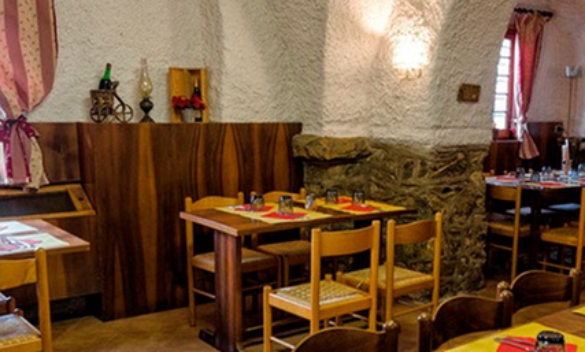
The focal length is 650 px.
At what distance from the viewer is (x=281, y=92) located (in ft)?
16.7

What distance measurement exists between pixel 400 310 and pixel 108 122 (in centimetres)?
227

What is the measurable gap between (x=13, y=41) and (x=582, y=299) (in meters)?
4.12

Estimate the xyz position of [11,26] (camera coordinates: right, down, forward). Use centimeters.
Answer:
(-163, -87, 418)

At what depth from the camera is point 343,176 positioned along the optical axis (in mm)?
4918

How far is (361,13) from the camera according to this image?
14.9ft

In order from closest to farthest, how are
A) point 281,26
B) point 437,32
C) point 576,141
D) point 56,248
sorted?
point 56,248 → point 437,32 → point 281,26 → point 576,141

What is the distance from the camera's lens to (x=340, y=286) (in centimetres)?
341

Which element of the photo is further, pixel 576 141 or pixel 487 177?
pixel 576 141

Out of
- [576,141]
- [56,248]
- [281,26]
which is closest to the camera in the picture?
[56,248]

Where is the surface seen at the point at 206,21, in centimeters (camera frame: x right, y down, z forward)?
(-59, -110, 486)

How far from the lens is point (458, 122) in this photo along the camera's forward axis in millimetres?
4480

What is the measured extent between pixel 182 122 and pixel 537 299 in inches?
123

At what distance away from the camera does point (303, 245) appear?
4246 mm

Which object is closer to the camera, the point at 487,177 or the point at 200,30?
the point at 200,30

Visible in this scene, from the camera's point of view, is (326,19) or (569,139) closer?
(326,19)

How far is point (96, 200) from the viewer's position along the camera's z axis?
14.2 ft

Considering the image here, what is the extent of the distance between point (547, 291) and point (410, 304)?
6.90ft

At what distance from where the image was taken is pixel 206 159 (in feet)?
15.6

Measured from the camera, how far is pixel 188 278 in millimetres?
4324

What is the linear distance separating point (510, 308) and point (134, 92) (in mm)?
3342

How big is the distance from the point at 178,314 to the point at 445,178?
6.70 feet

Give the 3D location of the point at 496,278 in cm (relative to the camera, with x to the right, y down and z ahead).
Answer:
(170, 85, 519)
